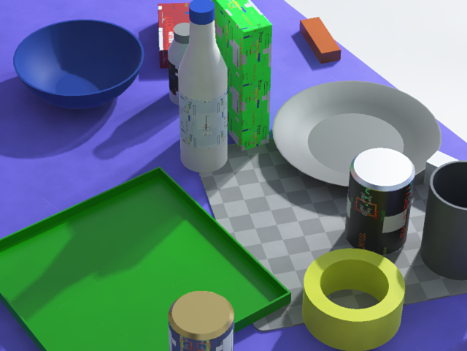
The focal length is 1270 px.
1. Can you tell how far the plate @ (352, 127) is from the camera (m)? Number only.
1.67
2. Can you tell how far the spot at (1, 57) is from the camera (m)? Number only.
1.80
3. Can you tell how far the box @ (245, 69) is from the camera (m)? Number only.
1.56
4. Can you tell how far the can @ (379, 200) is from the camera (m)? Number only.
1.43
5. Can you tell how far the spot at (85, 270) is from the camera (m)? Number only.
1.47
6. Can you tell how far the spot at (417, 6) is from the camera (m)? Number only.
3.55
7. Which is closer to the camera if you compare the spot at (422, 93) and the spot at (196, 319)?
spot at (196, 319)
